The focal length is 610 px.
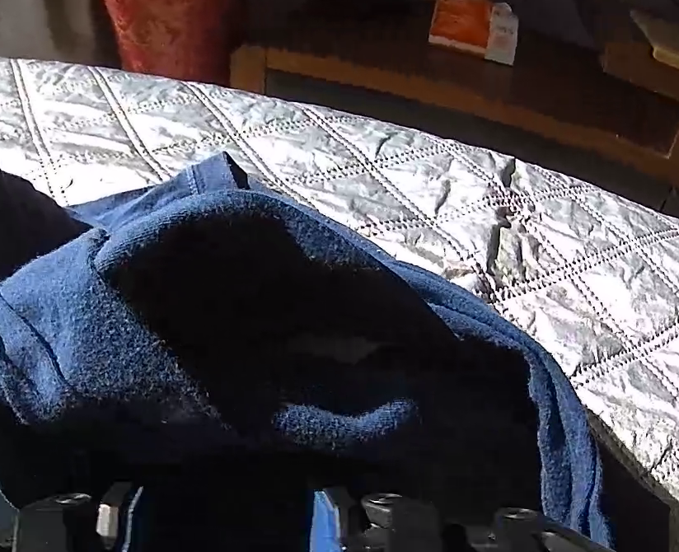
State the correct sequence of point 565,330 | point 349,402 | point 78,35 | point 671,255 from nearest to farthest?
point 349,402 < point 565,330 < point 671,255 < point 78,35

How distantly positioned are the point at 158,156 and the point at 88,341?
201 millimetres

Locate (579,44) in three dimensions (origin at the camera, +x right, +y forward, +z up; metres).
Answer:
(0.387, 0.876, 0.363)

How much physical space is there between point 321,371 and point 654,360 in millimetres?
176

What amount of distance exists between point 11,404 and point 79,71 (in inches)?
12.64

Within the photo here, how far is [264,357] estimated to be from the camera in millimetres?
139

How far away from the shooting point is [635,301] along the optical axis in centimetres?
26.9

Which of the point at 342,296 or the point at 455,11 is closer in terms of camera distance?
the point at 342,296

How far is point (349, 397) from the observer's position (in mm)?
143

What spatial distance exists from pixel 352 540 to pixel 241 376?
2.18 inches

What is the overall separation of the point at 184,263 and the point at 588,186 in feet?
0.93

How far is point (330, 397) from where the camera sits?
0.465 feet

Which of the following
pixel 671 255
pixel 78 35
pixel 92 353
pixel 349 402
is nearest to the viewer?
pixel 92 353

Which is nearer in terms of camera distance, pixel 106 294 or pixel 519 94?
pixel 106 294

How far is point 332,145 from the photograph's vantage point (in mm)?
327

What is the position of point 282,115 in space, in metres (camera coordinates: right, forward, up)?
(-0.031, 0.345, 0.092)

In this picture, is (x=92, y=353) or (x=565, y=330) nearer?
(x=92, y=353)

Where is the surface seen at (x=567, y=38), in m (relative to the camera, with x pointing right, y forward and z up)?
(0.365, 0.873, 0.370)

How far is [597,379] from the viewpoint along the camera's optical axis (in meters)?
0.23

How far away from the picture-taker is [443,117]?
77.3 cm

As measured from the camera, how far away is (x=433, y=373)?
0.507ft

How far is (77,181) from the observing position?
27.8cm

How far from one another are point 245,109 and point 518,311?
0.19 meters
